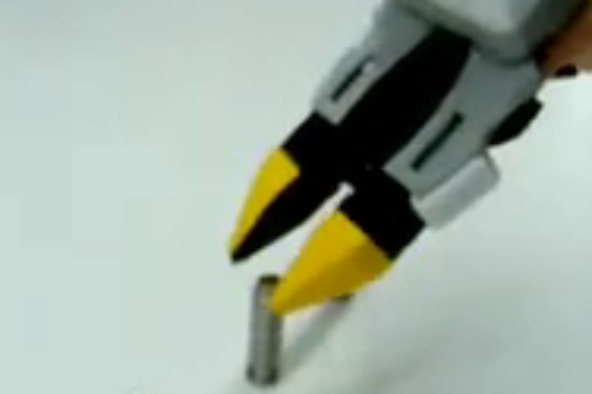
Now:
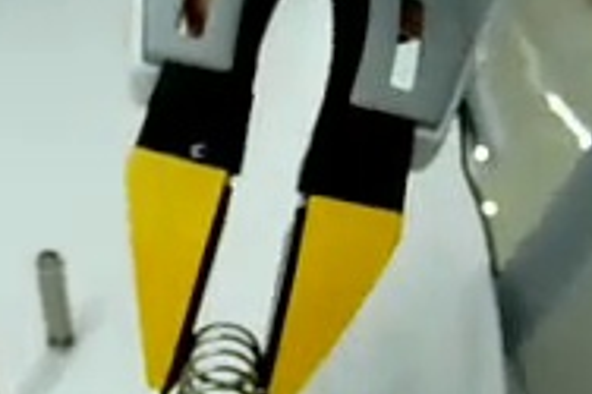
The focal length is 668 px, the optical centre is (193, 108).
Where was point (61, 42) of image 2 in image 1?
[332, 12]
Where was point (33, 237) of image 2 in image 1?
hidden
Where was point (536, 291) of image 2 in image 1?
out of view
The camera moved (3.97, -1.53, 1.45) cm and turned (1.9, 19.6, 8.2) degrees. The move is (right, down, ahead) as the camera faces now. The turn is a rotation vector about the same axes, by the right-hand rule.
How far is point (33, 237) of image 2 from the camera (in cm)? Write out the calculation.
Match in image 1: hidden, so can't triangulate
Depth by eye ≈ 43.9 cm
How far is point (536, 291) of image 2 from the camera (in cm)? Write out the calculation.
Match in image 1: out of view, so can't triangulate
Depth by eye ≈ 34.3 cm
